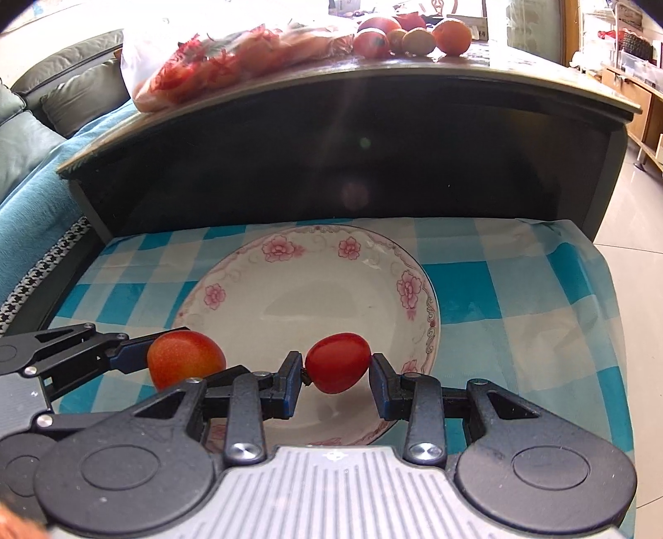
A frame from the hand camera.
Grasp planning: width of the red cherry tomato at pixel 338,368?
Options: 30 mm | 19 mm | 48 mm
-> 30 mm
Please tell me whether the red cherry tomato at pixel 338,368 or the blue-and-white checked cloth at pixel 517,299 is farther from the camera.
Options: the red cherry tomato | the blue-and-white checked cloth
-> the blue-and-white checked cloth
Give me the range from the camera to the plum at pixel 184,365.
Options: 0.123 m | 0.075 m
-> 0.123 m
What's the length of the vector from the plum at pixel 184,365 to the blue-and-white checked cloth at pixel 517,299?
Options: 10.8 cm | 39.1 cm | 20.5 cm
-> 20.5 cm
